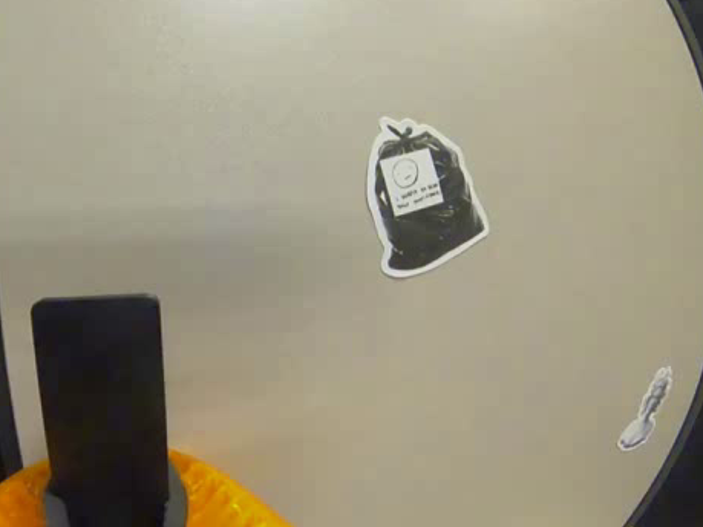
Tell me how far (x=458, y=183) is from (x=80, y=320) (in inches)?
5.58

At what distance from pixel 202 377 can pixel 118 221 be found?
0.065 metres

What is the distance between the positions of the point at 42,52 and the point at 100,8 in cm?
2.9

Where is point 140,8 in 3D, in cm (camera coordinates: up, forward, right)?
(10.4, 14.1, -6.5)

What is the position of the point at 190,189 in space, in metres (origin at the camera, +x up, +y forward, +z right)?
(0.027, 0.150, -0.051)

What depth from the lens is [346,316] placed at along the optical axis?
6.71 inches

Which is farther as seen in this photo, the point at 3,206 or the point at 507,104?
the point at 507,104

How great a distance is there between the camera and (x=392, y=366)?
179mm

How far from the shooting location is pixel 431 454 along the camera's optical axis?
0.190 meters

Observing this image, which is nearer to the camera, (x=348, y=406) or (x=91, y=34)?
(x=91, y=34)

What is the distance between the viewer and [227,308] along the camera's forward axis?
15.6 centimetres

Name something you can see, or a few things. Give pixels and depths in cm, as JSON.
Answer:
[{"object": "smooth beige door", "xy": [290, 130], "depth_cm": 16.0}]

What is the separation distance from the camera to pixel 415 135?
0.176 metres

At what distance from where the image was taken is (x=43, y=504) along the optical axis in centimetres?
9.2

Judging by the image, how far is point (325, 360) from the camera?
0.169 metres

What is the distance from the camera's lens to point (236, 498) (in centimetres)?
11.9

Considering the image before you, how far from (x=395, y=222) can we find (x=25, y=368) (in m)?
0.137
